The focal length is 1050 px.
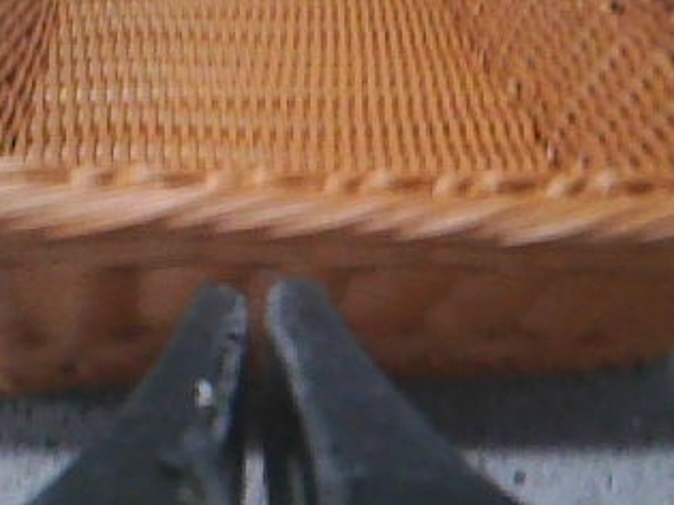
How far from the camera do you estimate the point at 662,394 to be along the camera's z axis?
0.880 feet

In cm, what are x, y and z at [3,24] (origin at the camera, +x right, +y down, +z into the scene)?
(-11.5, -7.8, 35.1)

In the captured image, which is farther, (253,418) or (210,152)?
(210,152)

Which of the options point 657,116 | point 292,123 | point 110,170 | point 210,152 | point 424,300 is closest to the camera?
point 110,170

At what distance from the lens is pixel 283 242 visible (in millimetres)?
197

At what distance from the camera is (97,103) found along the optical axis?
35.0 centimetres

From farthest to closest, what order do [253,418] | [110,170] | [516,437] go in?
1. [516,437]
2. [110,170]
3. [253,418]

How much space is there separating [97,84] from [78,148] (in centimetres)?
4.9

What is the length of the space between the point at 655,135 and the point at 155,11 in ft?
0.72

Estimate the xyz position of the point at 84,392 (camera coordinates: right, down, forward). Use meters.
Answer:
(-0.059, 0.032, 0.248)

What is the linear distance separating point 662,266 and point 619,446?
0.165 feet

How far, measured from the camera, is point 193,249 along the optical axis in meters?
0.20

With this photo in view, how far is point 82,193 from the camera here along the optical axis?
18.7cm

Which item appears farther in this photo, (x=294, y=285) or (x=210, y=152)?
(x=210, y=152)

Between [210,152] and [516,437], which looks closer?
[516,437]

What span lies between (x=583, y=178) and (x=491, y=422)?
7.0 centimetres

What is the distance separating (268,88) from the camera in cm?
37.3

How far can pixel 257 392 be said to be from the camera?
93 mm

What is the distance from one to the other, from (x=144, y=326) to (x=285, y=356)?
0.14m

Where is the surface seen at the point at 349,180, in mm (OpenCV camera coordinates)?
(2, -13, 199)

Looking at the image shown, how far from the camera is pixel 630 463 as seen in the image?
0.25 metres

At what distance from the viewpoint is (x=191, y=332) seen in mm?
97
